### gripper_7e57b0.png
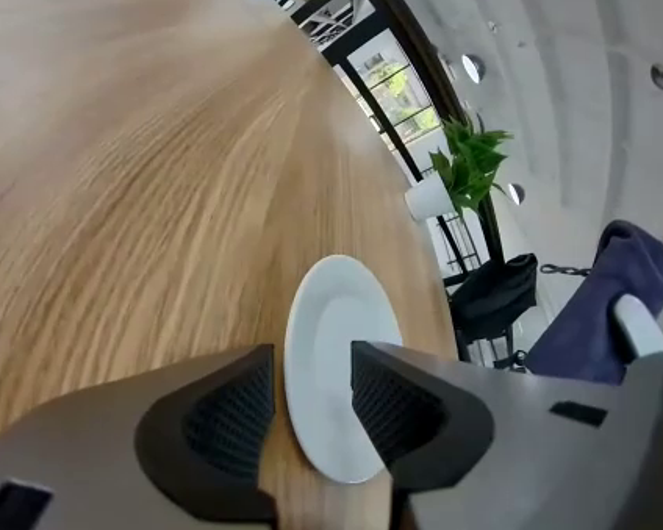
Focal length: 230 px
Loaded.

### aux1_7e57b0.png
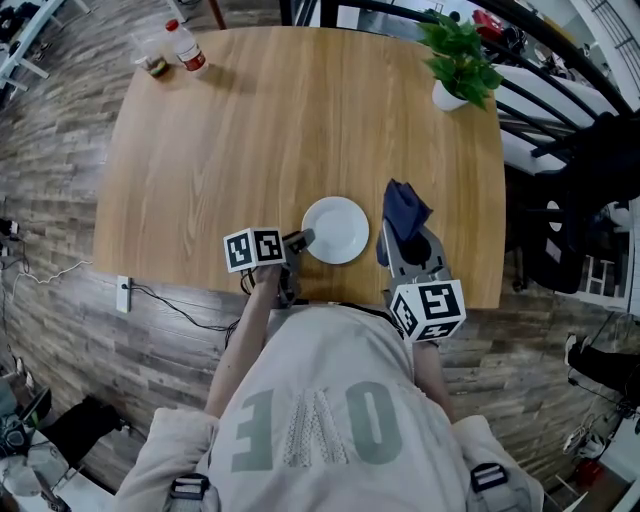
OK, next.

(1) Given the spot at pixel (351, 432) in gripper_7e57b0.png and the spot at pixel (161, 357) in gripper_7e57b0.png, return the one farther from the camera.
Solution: the spot at pixel (351, 432) in gripper_7e57b0.png
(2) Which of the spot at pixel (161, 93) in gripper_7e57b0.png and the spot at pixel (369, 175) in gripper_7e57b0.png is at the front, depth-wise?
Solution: the spot at pixel (161, 93) in gripper_7e57b0.png
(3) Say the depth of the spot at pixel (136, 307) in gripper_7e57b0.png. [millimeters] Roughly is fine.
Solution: about 68 millimetres
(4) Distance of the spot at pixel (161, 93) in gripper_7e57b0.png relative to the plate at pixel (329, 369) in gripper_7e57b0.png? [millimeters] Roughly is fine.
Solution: about 189 millimetres
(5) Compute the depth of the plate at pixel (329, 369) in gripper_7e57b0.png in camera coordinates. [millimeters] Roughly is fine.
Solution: about 143 millimetres
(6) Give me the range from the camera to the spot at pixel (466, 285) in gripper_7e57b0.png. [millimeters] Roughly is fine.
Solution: about 1122 millimetres
